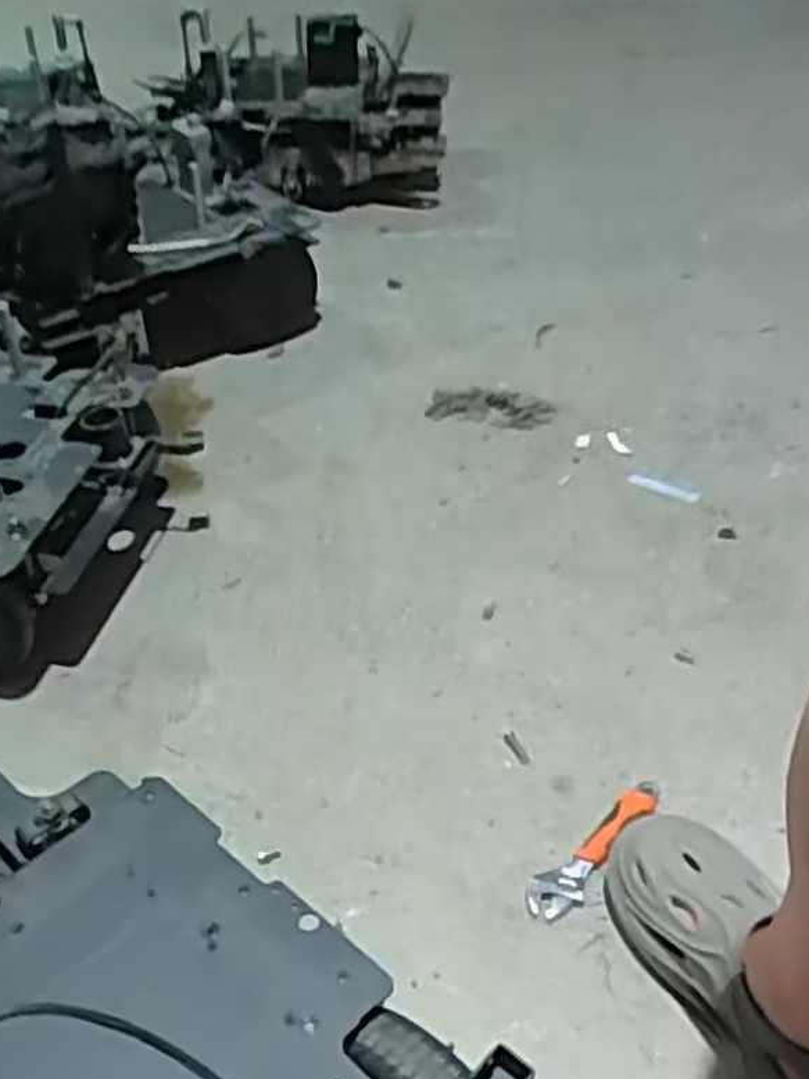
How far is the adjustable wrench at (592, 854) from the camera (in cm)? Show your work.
Edges: (530, 915), (658, 794)
Physical span across the view ~ 16.3 cm
Span in the image = sqrt((658 - 530)**2 + (915 - 794)**2) = 176 px
Focal length ~ 1030 px
Depth = focal length * physical span / span in the image = 1030 * 16.3 / 176 = 95.4 cm
